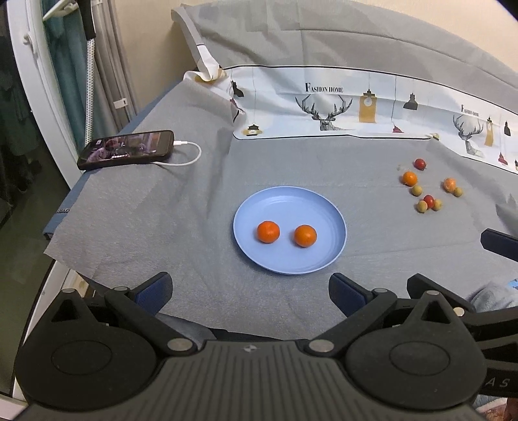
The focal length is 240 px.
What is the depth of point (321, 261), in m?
0.379
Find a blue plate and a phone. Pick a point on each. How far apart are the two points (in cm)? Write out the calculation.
Blue plate: pixel (323, 213), depth ≈ 44.5 cm
Phone: pixel (128, 149), depth ≈ 33.0 cm
Gap across the image ≈ 34.4 cm
Depth gap = 44.5 - 33.0 = 11.5 cm
Total distance = √(gap across the image² + depth gap²) = √(34.4² + 11.5²) = 36.3 cm
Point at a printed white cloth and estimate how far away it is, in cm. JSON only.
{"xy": [356, 107], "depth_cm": 68.3}
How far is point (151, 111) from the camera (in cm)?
41.7
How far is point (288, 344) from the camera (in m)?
0.060
